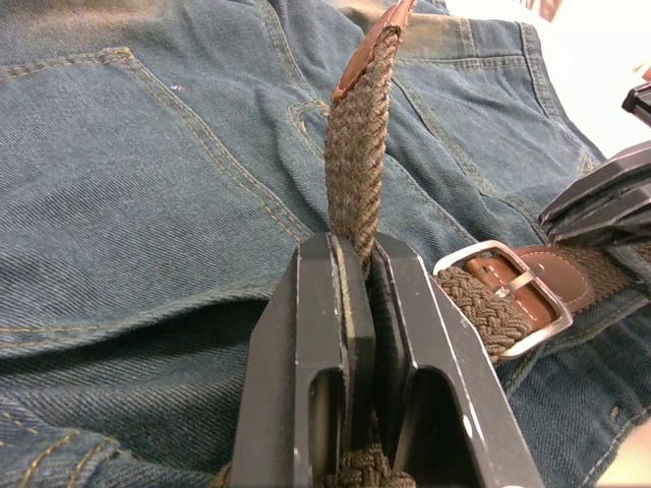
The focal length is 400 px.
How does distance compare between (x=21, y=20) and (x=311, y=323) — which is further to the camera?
(x=21, y=20)

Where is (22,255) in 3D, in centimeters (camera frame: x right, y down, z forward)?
(-10.0, 0.5, 13.3)

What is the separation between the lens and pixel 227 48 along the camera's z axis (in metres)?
0.257

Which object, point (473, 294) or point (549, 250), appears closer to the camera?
point (473, 294)

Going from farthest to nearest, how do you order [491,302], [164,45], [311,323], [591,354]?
[164,45]
[591,354]
[491,302]
[311,323]

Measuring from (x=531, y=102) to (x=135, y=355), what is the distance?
0.373 metres

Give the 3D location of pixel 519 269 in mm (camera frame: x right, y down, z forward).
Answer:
(81, 12, 163)

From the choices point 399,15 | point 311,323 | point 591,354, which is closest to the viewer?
point 311,323

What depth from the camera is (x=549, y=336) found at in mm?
141

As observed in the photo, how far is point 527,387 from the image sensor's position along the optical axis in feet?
0.521

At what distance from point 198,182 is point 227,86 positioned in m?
0.083

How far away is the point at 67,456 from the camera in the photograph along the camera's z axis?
7.7 cm

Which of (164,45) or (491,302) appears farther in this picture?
(164,45)

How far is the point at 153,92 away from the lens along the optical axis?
0.715ft

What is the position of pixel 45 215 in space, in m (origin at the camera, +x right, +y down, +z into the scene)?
(-0.104, -0.009, 0.149)

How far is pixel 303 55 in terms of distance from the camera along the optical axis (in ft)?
0.916

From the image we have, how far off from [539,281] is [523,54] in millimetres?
310

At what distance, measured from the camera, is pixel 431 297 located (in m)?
0.067

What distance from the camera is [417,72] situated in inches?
12.78

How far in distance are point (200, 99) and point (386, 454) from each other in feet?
0.696

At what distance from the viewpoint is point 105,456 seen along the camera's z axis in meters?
0.078

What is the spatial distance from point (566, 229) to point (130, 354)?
0.539ft

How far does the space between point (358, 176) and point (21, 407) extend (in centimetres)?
9.3
